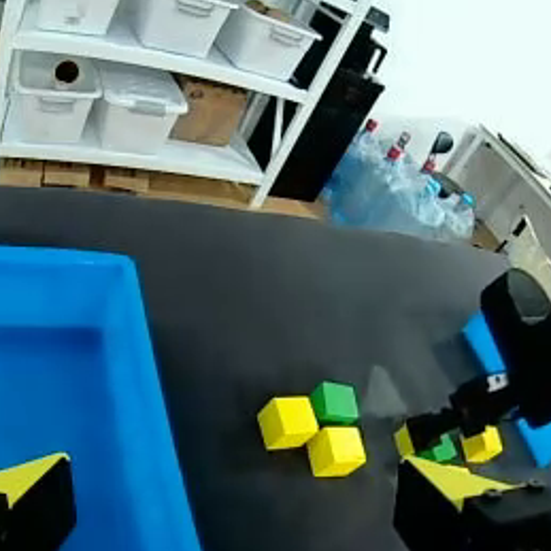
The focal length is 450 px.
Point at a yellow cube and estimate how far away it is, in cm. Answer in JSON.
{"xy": [286, 418], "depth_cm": 31.4}
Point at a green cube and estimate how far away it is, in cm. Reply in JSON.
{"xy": [332, 401], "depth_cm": 34.2}
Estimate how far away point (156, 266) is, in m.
0.40
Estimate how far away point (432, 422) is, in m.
0.29
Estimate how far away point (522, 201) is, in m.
2.48
